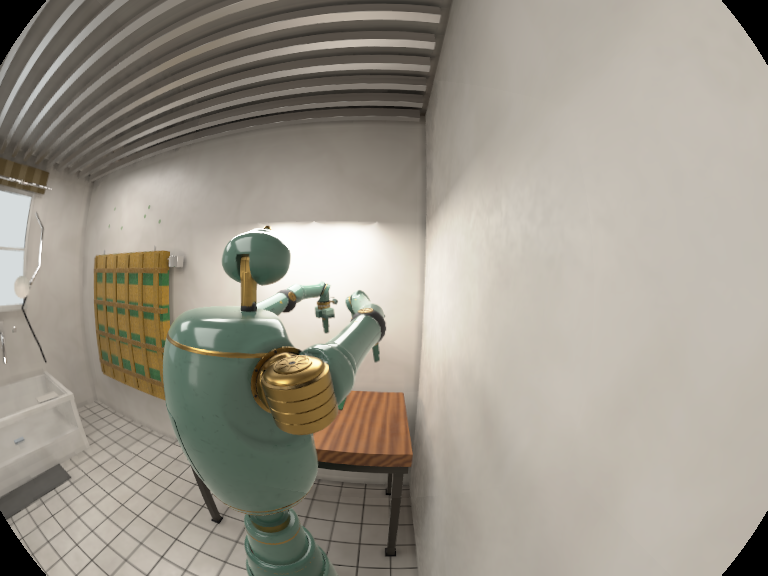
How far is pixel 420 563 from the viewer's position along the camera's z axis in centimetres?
84.6

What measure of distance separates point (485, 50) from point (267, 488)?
109.8 cm

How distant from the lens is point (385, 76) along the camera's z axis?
1.15 meters

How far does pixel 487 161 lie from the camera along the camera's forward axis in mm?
558

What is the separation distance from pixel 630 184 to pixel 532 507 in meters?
0.44

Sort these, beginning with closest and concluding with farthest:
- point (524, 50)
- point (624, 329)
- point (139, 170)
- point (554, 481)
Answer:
point (624, 329)
point (554, 481)
point (524, 50)
point (139, 170)

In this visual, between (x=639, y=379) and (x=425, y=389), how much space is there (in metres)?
1.30

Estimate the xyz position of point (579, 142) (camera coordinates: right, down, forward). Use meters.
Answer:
(0.241, -0.179, 0.232)

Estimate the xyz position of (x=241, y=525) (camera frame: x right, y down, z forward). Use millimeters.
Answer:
(-890, 1484, 1026)

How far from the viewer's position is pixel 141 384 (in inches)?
60.07

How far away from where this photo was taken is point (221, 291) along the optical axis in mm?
1624

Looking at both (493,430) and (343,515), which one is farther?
(343,515)

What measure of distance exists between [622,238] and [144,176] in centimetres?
298.7

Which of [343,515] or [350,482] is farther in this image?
[350,482]

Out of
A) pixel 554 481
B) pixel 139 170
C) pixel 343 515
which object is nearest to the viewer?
pixel 554 481

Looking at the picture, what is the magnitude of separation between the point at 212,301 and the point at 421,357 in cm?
148.4

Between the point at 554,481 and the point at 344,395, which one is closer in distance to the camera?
the point at 554,481

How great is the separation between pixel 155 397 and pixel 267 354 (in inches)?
96.61

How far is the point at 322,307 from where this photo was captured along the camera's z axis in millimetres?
1260

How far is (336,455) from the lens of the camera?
0.93 m

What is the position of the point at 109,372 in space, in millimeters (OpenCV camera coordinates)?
(-2700, 831, 1531)

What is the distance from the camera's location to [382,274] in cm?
161.0

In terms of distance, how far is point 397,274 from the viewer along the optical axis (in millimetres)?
1609
